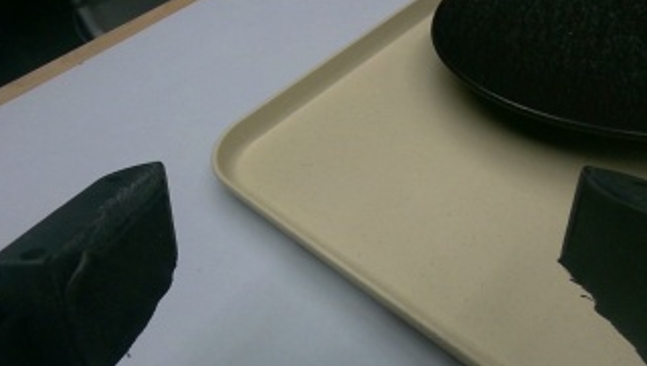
The nearer to the camera, of the point at (373, 261) and the board near (379, 180), is the point at (373, 261).
In camera coordinates, the tray near (415, 223) has a depth of 18 centimetres.
The point at (476, 81) appears at a camera distance of 20 centimetres.
The Euclidean distance from the point at (476, 81) to the tray near (415, 223) measures 7 centimetres.
Out of the plate near (617, 41) and the point at (427, 332), the one further from the camera is the plate near (617, 41).
Relative to the camera, the point at (182, 152) sits at a depth of 26 centimetres.
Comparing the point at (348, 55) with the point at (500, 205), the object at greater depth is the point at (348, 55).
The plate near (617, 41) and the point at (500, 205) are 13 centimetres apart.
